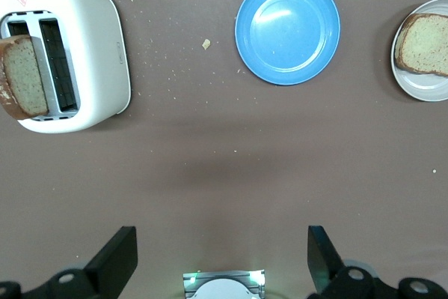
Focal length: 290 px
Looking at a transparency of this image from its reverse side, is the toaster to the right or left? right
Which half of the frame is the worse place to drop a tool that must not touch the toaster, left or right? left
